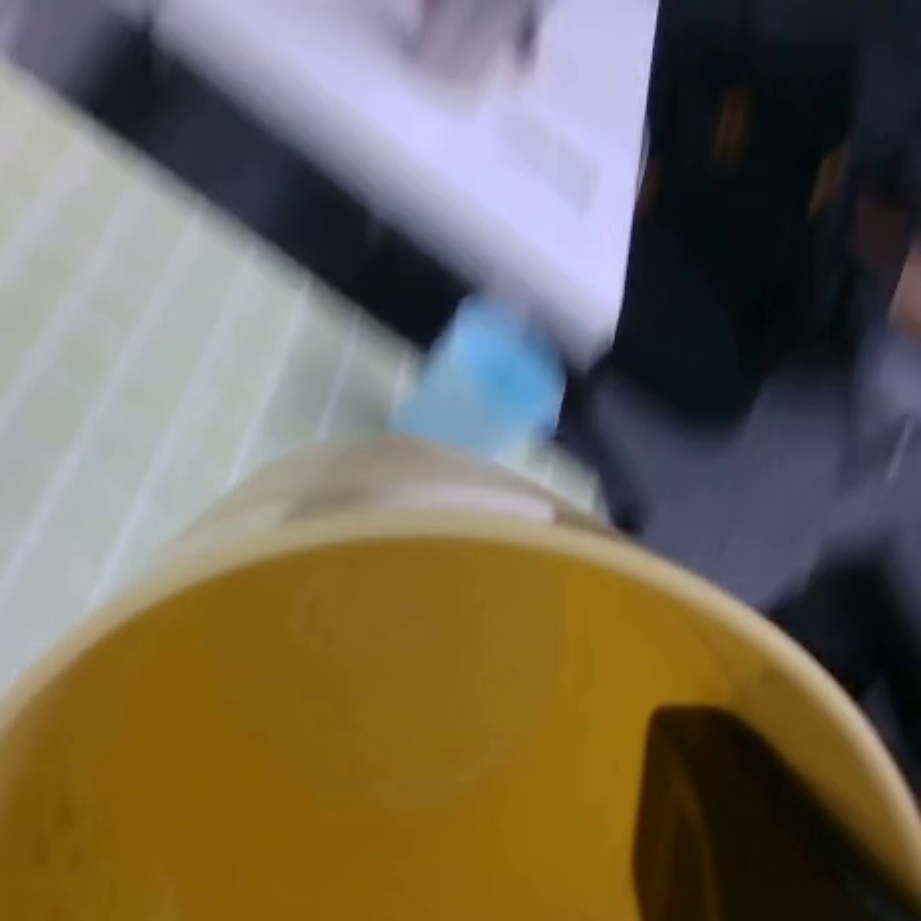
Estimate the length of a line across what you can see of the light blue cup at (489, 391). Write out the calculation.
True span: about 9.0 cm
Edges: (430, 356), (552, 428)
Span in the image = sqrt((552 - 430)^2 + (428 - 356)^2) = 142 px
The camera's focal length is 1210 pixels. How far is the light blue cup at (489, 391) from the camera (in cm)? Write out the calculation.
Distance from the camera = focal length * true span / span in the image = 1210 * 9.0 / 142 = 76.7 cm
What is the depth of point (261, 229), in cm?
113.2
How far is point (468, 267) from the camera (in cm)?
106.8
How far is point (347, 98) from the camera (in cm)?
106.1
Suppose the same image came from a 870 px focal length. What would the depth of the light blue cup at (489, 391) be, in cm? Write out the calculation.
Distance from the camera = focal length * true span / span in the image = 870 * 9.0 / 142 = 55.1 cm
